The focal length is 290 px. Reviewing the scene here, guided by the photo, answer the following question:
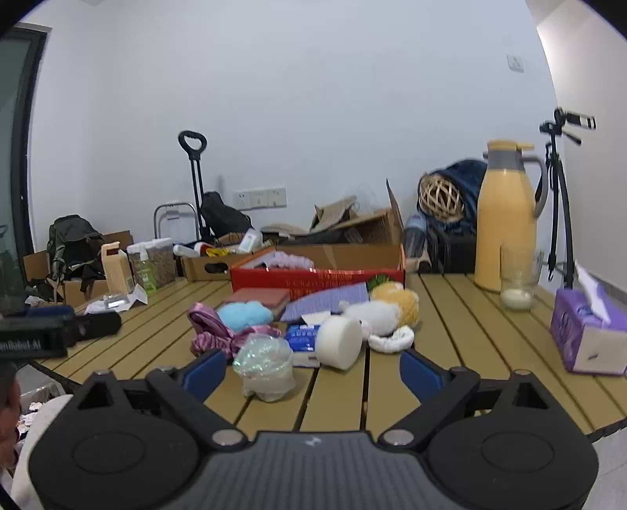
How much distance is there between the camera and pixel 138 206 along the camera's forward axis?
1.42 m

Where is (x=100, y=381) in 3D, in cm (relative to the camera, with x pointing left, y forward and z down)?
(6.4, 6.6, 2.9)

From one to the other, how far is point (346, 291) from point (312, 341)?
13.7 cm

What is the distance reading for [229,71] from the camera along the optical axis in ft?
3.71

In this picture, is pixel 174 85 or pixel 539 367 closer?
pixel 539 367

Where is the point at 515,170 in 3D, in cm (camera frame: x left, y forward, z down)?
(-40.3, 45.2, -22.6)

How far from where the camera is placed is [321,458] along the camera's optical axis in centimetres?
4.7

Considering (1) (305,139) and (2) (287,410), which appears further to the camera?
(1) (305,139)

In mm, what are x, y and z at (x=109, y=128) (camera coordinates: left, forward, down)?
(1296, 1303, -975)

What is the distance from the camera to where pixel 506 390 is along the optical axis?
0.07m

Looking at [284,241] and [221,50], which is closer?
[284,241]

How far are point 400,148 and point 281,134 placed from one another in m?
0.54

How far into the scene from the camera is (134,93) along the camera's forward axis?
1.22 metres

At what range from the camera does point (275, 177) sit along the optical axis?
4.141ft

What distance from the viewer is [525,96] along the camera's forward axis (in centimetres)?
89.7

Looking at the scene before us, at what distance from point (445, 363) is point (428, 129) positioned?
1122mm

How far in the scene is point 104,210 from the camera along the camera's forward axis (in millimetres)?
1466

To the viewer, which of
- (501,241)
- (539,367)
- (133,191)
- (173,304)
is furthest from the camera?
(133,191)

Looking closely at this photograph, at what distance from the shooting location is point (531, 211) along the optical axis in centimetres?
45.0

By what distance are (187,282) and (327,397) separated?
0.62m

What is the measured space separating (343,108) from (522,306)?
109.3 cm

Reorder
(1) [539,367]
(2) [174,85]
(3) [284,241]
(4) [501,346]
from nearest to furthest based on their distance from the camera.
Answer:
(1) [539,367] → (4) [501,346] → (3) [284,241] → (2) [174,85]

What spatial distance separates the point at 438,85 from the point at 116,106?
1.82m
